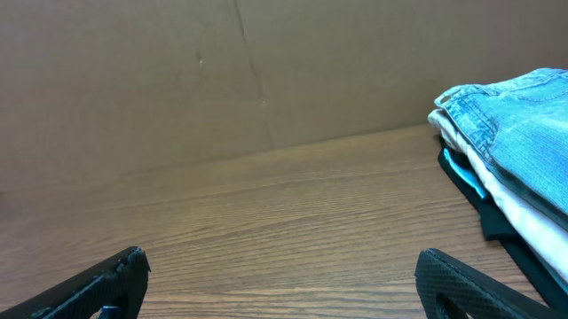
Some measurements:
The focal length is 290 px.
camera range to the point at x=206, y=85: 59.2 centimeters
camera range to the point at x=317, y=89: 57.5 centimeters
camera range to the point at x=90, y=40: 56.8 centimeters
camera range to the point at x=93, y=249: 46.1 centimeters
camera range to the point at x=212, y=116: 62.6 centimeters
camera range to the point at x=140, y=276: 9.1 centimeters
